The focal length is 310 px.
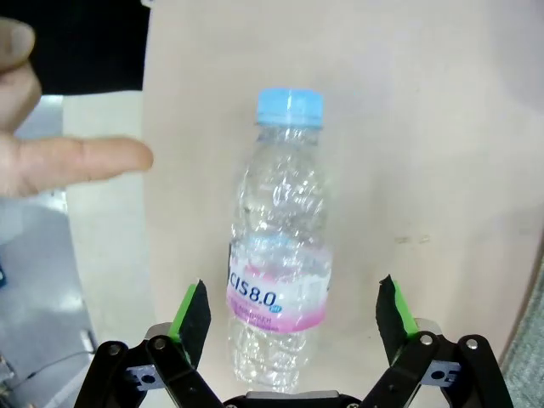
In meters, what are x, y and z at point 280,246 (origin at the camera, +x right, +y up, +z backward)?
(0.002, -0.017, -0.137)

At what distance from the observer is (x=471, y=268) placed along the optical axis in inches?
6.61

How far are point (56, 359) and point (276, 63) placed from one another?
202.6 cm

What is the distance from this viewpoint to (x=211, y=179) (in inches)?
7.31

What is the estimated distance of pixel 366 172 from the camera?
16.8 cm

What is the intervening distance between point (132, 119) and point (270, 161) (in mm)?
1259

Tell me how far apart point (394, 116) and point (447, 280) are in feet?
0.35

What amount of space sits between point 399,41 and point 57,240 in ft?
5.93

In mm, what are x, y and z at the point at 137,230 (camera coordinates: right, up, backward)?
(-622, -101, -1290)

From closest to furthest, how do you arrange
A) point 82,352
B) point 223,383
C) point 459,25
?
point 459,25, point 223,383, point 82,352

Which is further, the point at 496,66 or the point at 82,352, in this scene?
the point at 82,352

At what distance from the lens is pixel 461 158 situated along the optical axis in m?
0.15

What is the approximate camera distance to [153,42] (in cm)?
17.2

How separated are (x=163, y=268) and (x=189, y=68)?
0.448 ft

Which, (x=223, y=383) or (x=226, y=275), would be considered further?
(x=223, y=383)

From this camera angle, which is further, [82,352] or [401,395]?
[82,352]

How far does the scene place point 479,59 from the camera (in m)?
0.14

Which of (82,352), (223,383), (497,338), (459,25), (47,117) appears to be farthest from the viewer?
(82,352)

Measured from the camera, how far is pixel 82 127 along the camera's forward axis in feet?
4.07

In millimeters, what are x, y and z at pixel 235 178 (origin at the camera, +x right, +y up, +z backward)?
(-24, 18, -183)

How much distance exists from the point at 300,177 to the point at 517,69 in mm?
155

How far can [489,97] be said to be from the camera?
0.14 meters

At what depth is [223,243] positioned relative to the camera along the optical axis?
194 mm
